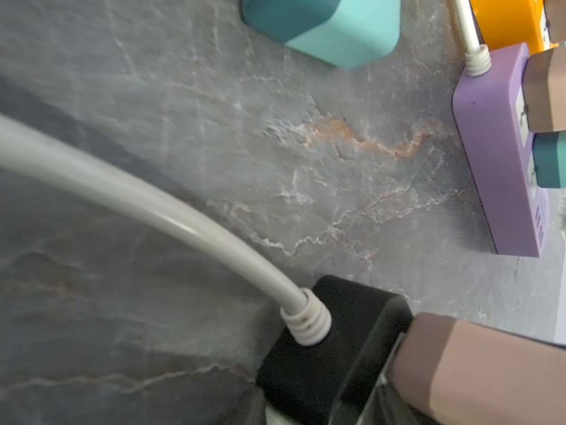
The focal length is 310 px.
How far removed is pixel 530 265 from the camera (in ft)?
1.141

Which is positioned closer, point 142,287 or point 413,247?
point 142,287

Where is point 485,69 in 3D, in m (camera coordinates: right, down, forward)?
(0.120, -0.078, 0.178)

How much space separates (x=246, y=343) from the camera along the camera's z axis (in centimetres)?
9.9

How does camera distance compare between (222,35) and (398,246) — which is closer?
(222,35)

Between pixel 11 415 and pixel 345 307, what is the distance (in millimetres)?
82

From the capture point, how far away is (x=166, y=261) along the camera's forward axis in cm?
8.3

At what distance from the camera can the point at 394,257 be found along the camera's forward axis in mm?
151

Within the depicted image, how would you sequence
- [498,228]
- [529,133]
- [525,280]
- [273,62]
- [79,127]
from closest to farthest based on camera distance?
[79,127] → [273,62] → [529,133] → [498,228] → [525,280]

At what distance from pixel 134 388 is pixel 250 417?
0.029 meters

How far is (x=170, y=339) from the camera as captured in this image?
8.4cm

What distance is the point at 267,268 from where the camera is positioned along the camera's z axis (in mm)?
83

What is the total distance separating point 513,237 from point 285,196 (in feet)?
0.740

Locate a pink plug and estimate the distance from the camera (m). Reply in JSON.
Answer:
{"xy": [489, 398], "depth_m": 0.071}

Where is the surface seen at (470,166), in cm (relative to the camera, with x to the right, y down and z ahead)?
(13.1, -2.9, 20.8)

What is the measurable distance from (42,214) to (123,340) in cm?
3.1

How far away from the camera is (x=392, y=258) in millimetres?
150

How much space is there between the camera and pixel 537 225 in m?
0.221
